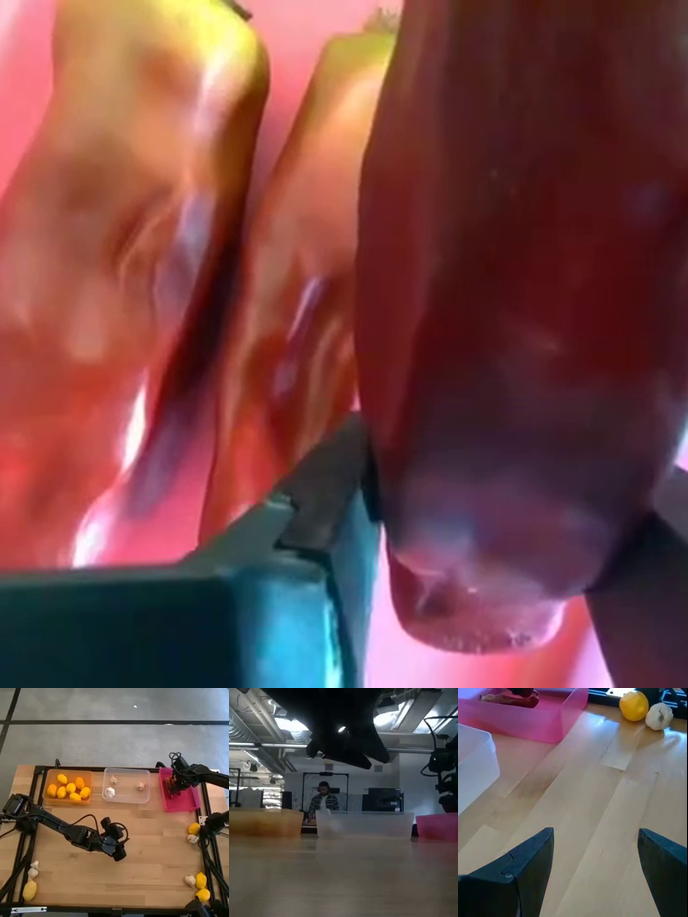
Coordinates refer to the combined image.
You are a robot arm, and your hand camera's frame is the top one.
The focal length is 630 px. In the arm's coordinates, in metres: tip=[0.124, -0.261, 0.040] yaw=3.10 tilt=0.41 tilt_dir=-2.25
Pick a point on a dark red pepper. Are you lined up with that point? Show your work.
Dark red pepper: pixel (551, 287)
Spot straight below the gripper: (467, 449)
Error right in the image ≈ -0.007 m (measured parallel to the ground, though from here the point appears right of the landing spot)
Error up in the image ≈ 0.026 m
Image right, in the arm's axes = (cos(yaw), sin(yaw)) = (cos(3.10), sin(3.10)) = (-0.999, 0.042)
Image up, in the arm's axes = (-sin(yaw), cos(yaw)) = (-0.042, -0.999)
Move = error right · image right + error up · image up = -0.007 · (-0.999, 0.042) + 0.026 · (-0.042, -0.999) = (0.006, -0.026) m
New position = tip + move = (0.124, -0.261) + (0.006, -0.026) = (0.130, -0.287) m
Distance to move = √(0.006² + (-0.026)²) = 0.027 m
Lined up (within 0.02 m)? 0.027 ≥ 0.02, so no
